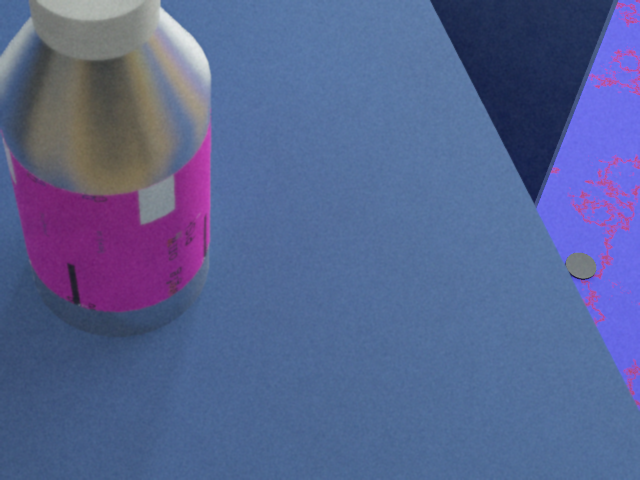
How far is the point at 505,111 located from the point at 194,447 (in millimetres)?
432

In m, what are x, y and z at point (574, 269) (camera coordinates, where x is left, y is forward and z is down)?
(-0.192, 0.919, 0.022)

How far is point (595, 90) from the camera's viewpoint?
1.025 meters

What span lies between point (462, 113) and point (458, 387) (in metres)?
0.107

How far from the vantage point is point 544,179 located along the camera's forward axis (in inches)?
29.69

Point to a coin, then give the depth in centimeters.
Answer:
[581,266], 92.1 centimeters

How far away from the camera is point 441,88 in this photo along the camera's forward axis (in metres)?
0.427

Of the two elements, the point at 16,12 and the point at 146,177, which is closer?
the point at 146,177

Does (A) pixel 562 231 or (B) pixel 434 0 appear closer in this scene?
(B) pixel 434 0

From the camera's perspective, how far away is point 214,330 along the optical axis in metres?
0.366

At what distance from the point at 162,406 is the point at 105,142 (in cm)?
9.4

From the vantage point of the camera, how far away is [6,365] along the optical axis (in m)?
0.354

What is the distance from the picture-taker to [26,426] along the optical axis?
34.4 cm

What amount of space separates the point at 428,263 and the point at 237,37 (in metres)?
0.112

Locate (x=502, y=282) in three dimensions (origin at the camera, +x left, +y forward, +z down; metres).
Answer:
(-0.058, 0.384, 0.013)

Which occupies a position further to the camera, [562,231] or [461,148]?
[562,231]

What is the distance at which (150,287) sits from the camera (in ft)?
1.127

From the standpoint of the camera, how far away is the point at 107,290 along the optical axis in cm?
34.0
